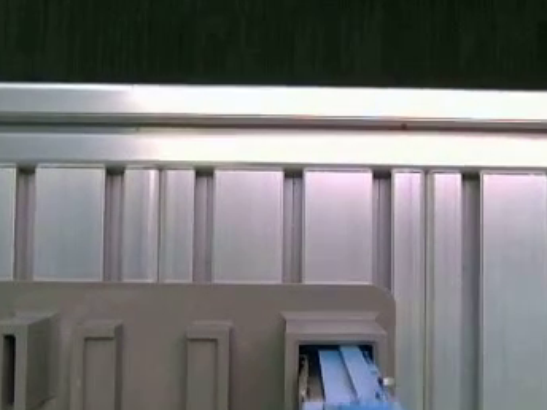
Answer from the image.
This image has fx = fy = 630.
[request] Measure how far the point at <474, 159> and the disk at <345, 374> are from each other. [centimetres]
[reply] Best guess: 13.3 centimetres.
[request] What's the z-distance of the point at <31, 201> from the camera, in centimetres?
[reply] It's about 28.7 centimetres away.
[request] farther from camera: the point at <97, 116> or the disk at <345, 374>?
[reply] The point at <97, 116>.
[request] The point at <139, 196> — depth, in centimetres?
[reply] Roughly 28.4 centimetres.
